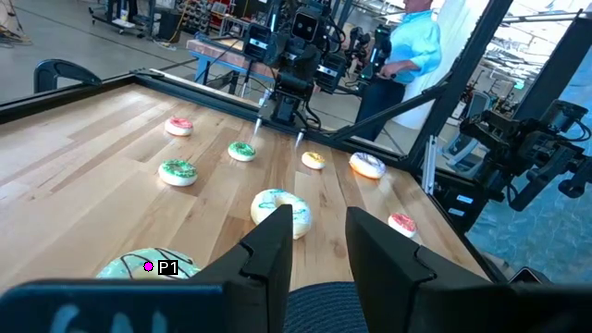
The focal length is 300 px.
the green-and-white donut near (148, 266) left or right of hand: left
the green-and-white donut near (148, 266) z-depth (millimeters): 240
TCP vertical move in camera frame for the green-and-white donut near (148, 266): down
